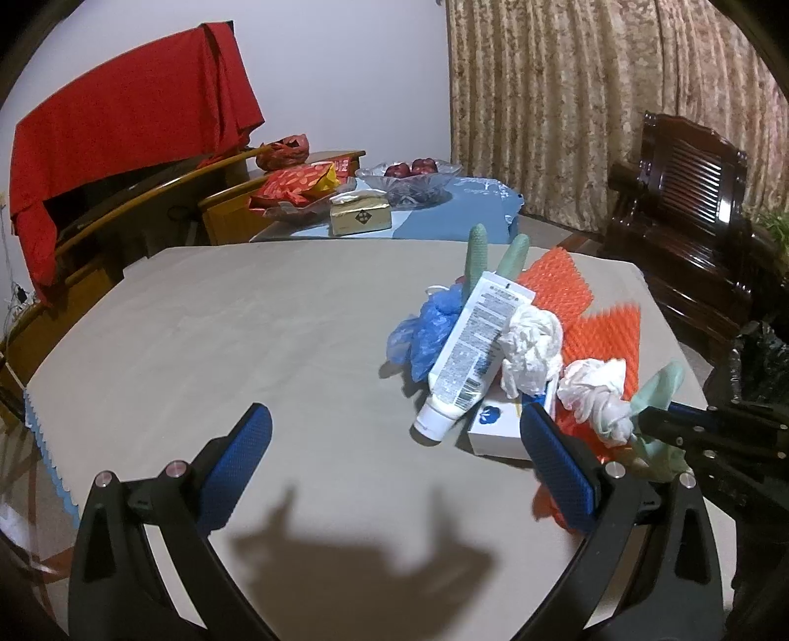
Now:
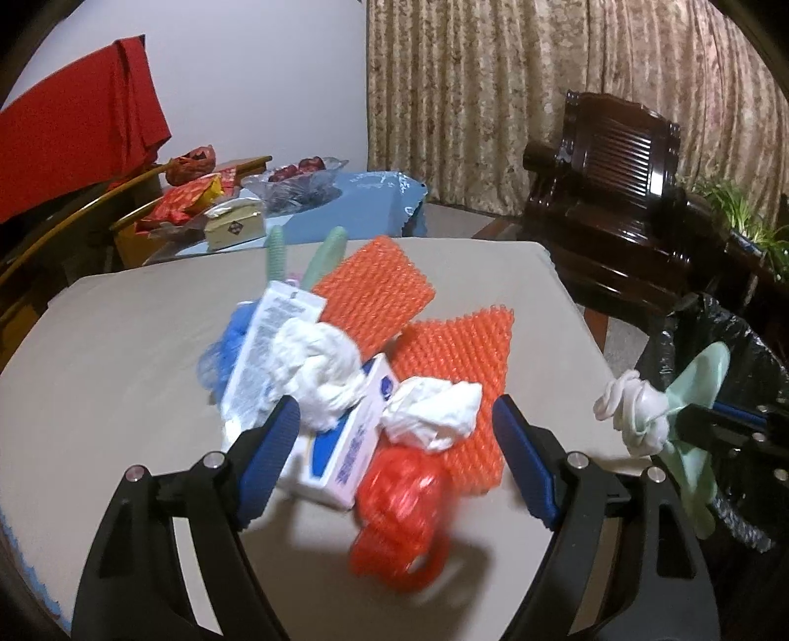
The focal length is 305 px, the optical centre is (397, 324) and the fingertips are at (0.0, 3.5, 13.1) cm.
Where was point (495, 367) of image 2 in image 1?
[632, 353]
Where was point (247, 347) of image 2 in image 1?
[461, 325]
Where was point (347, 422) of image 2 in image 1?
[547, 391]
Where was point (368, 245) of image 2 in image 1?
[549, 254]
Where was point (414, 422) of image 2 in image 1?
[587, 391]
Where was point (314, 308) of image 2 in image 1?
[526, 298]
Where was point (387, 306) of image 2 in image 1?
[566, 303]
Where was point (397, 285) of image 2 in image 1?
[572, 288]
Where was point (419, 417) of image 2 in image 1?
[590, 385]
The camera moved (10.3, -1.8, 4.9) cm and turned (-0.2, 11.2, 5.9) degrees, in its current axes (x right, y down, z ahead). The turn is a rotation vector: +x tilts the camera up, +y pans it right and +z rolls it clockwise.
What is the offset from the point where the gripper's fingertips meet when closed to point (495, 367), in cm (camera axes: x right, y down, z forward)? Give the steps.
In image 1: (632, 353)
Lens distortion: too large to triangulate
Depth by eye ≈ 20.6 cm
Right of the camera ≈ 6.9 cm
Down from the camera ≈ 3.1 cm
Offset = (right, down, depth) - fingertips = (6.9, 3.1, 20.6) - (0.0, 3.5, 13.1) = (6.9, -0.4, 7.5) cm
Between the fingers? no
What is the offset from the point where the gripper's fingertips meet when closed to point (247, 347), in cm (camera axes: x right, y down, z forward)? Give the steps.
In image 1: (461, 325)
Lens distortion: too large to triangulate
Depth by eye ≈ 18.4 cm
Right of the camera ≈ -10.0 cm
Down from the camera ≈ 1.6 cm
Offset = (right, down, depth) - fingertips = (-10.0, 1.6, 18.4) - (0.0, 3.5, 13.1) = (-10.0, -1.9, 5.3) cm
Between the fingers? no
